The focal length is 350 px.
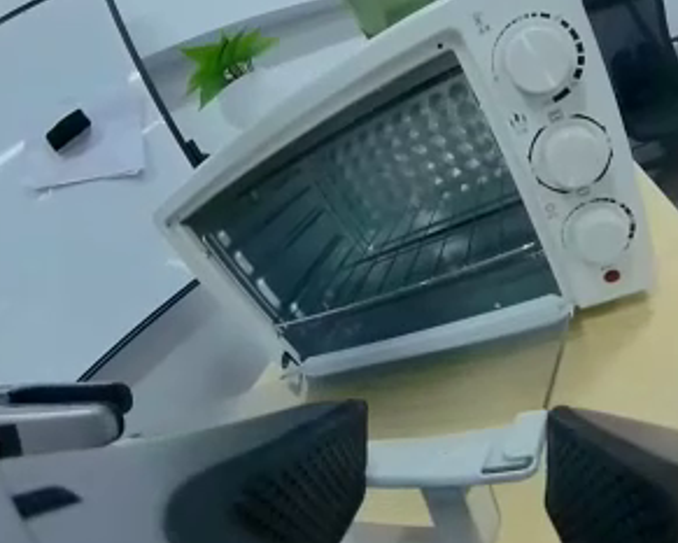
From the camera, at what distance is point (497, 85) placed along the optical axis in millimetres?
172

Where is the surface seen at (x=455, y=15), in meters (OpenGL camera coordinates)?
(0.056, 0.145, -0.160)

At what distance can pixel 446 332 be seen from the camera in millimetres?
319

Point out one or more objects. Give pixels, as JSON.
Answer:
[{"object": "white door handle", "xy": [432, 464]}]

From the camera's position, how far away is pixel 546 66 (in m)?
0.142

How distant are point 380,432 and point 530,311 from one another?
17.8 centimetres

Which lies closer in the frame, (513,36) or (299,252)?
(513,36)

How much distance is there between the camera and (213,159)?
0.297 m

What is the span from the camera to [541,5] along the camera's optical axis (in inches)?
5.31

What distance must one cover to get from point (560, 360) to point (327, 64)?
1548mm

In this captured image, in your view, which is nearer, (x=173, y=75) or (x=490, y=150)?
(x=490, y=150)

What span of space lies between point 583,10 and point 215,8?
1331 mm

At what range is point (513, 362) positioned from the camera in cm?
27.6

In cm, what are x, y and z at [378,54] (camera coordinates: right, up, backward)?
(1.7, 13.2, -19.3)

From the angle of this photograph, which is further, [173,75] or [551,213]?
[173,75]

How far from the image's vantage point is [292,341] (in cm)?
43.8

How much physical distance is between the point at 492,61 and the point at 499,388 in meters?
0.249

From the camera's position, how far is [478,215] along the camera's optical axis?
454 mm
